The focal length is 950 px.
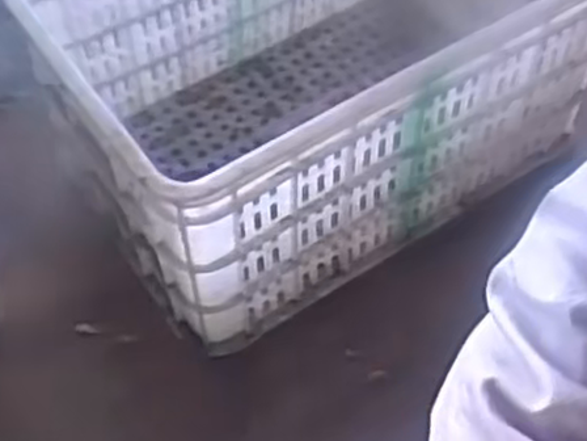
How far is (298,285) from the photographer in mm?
938

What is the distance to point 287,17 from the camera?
1.118m

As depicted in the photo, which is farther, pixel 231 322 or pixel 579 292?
pixel 231 322

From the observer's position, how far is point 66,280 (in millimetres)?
1023

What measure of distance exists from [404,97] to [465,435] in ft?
1.609

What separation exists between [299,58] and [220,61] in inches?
4.09

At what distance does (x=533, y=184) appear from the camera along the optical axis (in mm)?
1076

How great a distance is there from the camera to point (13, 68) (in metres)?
1.221

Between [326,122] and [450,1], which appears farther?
[450,1]

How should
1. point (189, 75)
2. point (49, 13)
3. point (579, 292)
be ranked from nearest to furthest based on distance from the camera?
point (579, 292) → point (49, 13) → point (189, 75)

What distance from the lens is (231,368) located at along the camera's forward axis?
938 mm

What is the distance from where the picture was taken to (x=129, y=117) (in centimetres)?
111.4

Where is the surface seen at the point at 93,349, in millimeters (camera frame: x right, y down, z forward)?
(-202, 130, 965)

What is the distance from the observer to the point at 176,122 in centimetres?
110.6

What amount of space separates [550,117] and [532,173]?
0.076 m

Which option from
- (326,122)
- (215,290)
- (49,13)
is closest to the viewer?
(326,122)

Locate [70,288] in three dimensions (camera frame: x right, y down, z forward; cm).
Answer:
(-23.8, 7.2, 101.5)

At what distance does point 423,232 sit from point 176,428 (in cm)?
32.1

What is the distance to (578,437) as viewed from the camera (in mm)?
343

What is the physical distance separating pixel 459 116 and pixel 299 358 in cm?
28.4

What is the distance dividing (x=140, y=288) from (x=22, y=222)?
8.15 inches

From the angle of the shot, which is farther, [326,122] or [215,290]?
[215,290]

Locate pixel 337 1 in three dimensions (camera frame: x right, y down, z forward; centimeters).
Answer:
(5.4, -26.7, 115.6)
